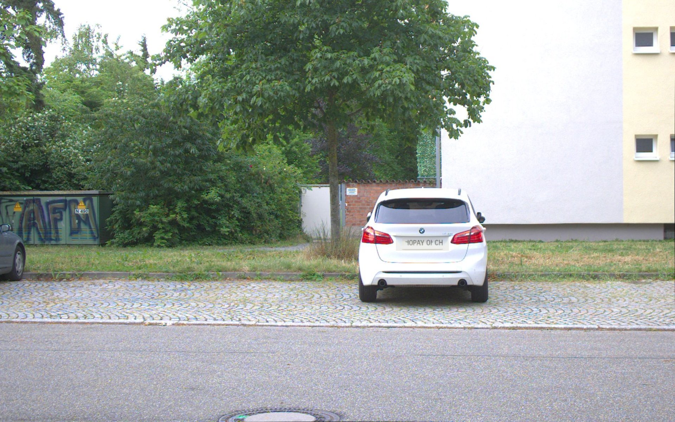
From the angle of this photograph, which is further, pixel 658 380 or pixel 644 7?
pixel 644 7

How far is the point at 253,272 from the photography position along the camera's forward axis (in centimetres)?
2036

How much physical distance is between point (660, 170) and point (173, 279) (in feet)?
51.5

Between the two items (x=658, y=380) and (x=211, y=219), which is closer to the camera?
(x=658, y=380)

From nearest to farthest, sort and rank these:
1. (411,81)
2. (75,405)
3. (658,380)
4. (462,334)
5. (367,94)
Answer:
1. (75,405)
2. (658,380)
3. (462,334)
4. (411,81)
5. (367,94)

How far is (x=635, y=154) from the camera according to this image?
102 feet

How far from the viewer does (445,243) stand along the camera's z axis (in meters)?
16.2

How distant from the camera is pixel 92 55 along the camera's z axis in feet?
202

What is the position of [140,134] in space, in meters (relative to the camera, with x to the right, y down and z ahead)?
(-4.64, -1.71, 28.66)

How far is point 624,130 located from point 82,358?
2325 cm

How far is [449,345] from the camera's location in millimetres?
11642

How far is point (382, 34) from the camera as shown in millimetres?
21421

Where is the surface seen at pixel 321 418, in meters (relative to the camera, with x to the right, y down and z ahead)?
(-0.09, 1.33, 7.60)

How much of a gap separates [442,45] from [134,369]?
40.3ft

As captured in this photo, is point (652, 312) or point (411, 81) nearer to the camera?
point (652, 312)

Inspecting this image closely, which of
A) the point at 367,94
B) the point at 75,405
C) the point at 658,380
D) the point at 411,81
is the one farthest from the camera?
the point at 367,94

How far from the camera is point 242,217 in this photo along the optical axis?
1180 inches

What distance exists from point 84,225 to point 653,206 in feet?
47.8

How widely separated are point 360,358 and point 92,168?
19.3 m

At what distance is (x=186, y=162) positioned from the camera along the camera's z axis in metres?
28.9

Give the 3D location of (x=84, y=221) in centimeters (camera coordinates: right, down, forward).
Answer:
(-632, 35, 3035)

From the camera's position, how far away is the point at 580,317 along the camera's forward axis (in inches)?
588

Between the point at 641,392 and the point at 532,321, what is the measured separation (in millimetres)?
5972
